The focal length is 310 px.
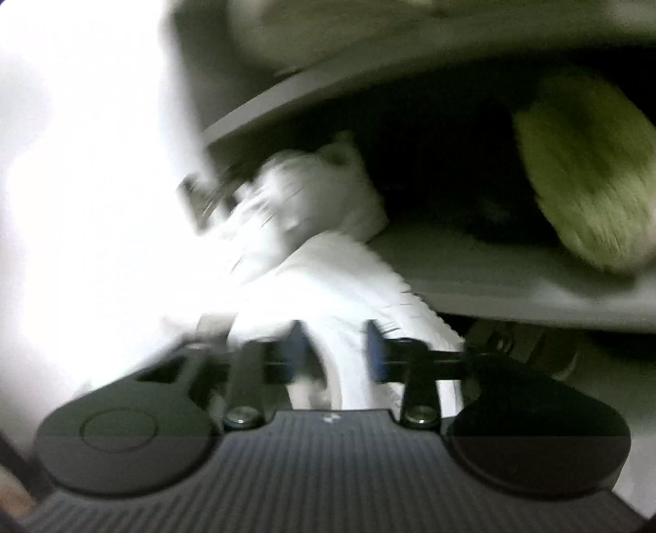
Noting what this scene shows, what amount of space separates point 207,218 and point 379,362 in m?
0.221

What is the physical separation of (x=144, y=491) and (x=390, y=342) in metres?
0.087

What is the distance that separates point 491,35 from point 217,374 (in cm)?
18.5

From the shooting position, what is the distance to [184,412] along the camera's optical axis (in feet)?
0.179

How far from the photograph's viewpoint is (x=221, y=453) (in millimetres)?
46

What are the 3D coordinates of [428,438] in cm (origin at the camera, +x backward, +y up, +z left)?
(-5.0, -3.3, -1.8)

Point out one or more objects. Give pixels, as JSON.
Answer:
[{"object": "shelf", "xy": [492, 279]}, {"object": "white shoe", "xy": [328, 287]}, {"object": "yellow-green fuzzy slipper", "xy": [586, 164]}]

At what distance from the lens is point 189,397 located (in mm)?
62

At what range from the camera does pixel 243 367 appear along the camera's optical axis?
79mm

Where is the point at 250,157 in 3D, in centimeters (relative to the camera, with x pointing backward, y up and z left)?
(-28.2, 10.7, 8.3)

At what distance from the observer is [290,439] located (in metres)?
0.051

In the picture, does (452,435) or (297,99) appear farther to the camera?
(297,99)

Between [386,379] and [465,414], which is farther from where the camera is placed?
[386,379]

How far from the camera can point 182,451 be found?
44 mm

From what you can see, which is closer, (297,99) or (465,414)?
(465,414)

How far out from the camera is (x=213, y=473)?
40mm

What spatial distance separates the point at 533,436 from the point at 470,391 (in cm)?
2.6

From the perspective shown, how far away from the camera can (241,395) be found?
6.6cm
